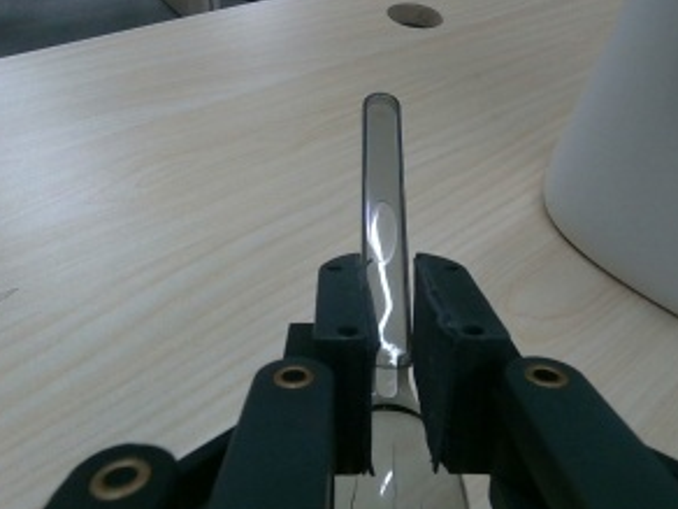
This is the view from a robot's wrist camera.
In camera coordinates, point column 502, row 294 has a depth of 0.245 meters.
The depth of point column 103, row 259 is 0.235 meters.
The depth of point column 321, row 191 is 0.279 meters.
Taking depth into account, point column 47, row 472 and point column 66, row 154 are 0.174 meters apart.
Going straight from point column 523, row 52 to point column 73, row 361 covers 0.392 meters.
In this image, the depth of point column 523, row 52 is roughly 0.411 meters.
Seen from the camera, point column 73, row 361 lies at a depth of 0.202 meters.
